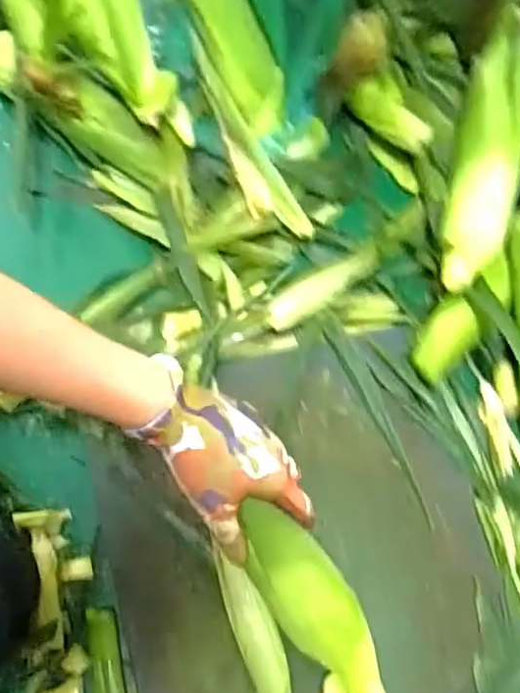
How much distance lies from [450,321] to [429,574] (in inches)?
8.51

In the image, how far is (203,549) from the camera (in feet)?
1.650

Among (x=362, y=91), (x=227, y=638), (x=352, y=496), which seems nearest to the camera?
(x=227, y=638)

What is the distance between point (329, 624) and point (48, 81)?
1.618 ft

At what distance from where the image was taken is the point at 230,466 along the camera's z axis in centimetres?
41.2

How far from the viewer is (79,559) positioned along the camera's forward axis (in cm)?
50.5

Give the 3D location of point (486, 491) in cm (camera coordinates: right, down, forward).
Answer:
(19.3, 12.8, 54.1)

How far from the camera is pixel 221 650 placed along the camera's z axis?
1.550ft

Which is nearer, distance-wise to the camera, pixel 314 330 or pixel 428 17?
pixel 314 330

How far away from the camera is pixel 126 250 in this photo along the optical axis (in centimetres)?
60.4

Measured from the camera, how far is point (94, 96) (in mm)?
609

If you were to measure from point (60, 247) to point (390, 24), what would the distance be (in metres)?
0.344

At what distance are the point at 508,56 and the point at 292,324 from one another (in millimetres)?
287

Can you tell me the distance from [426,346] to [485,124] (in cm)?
19.1

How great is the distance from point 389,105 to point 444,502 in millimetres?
356

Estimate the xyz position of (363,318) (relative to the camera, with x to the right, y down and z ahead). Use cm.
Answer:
(9.2, -1.9, 59.4)

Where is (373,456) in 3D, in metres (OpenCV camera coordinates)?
(0.097, 0.099, 0.551)

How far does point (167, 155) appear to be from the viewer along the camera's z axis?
0.610 metres

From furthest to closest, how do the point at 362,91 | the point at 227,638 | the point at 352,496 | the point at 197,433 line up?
the point at 362,91
the point at 352,496
the point at 227,638
the point at 197,433

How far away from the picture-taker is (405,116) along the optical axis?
622mm

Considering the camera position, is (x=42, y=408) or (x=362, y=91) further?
(x=362, y=91)

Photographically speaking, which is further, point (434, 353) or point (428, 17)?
point (428, 17)

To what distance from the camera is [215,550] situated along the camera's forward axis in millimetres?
493
